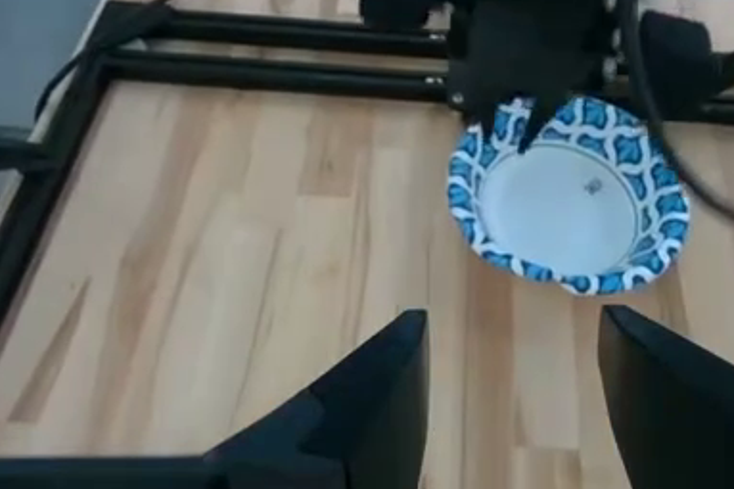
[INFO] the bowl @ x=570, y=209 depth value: 0.510 m.
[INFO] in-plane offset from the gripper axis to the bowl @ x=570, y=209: Right 0.083 m; down 0.105 m.
